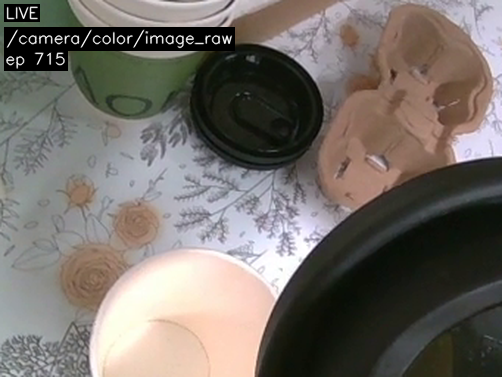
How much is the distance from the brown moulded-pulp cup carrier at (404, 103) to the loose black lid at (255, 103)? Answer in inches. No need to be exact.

Just about 4 inches.

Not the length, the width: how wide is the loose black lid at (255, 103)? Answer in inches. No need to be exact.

Something like 4 inches.

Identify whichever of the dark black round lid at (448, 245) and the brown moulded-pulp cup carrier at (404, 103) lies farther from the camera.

The brown moulded-pulp cup carrier is the more distant one.

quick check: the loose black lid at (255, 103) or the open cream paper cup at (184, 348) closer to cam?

The closer one is the open cream paper cup.

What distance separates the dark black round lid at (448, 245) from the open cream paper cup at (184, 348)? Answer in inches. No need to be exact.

~12 inches

